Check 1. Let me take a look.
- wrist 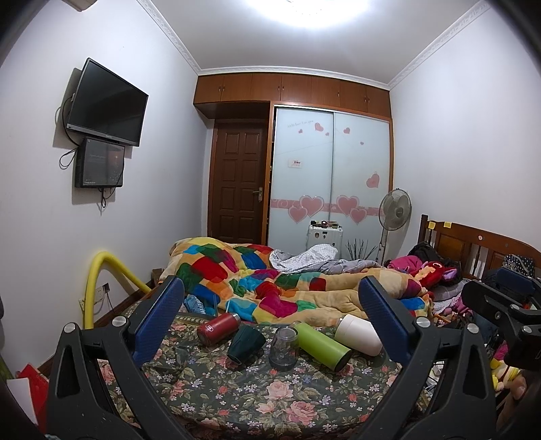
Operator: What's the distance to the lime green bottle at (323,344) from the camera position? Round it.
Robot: Estimated at 41 centimetres.
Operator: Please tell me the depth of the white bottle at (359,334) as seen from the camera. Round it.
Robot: It's roughly 42 centimetres from the lens.
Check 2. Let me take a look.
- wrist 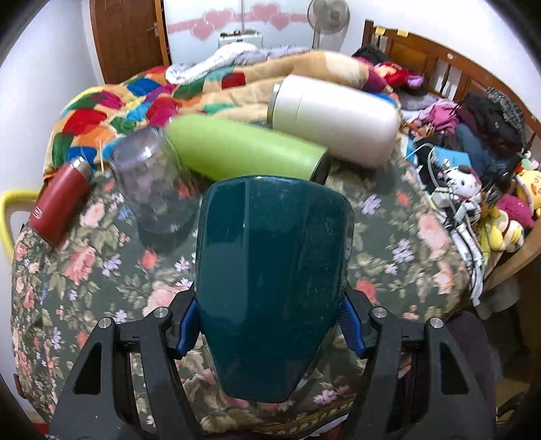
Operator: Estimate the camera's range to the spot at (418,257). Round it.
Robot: About 17 centimetres from the camera.
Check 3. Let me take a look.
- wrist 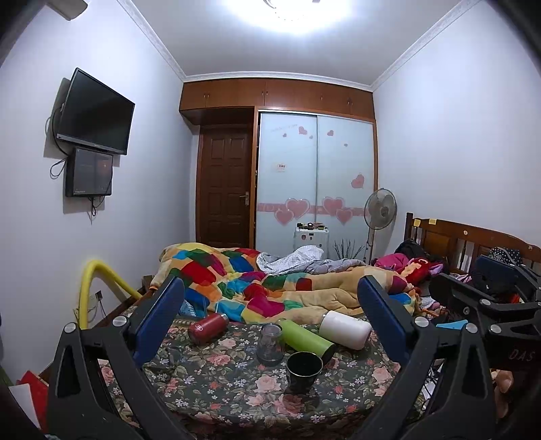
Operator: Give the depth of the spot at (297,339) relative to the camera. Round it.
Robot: Its depth is about 45 centimetres.
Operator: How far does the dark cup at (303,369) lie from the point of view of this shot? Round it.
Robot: It's 35 centimetres away.
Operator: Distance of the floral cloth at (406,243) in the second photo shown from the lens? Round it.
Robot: Roughly 17 centimetres from the viewpoint.
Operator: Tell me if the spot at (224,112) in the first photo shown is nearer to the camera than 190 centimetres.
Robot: No.
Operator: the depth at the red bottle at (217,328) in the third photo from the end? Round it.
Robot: I'd estimate 47 centimetres.
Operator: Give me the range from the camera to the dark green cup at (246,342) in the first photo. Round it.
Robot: It's roughly 41 centimetres from the lens.
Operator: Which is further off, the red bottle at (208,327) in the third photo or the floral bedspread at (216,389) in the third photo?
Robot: The more distant is the red bottle.
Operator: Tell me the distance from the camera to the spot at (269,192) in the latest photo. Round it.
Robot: Close to 240 centimetres.
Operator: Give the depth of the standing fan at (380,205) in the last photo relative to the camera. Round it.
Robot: 187 centimetres, roughly.
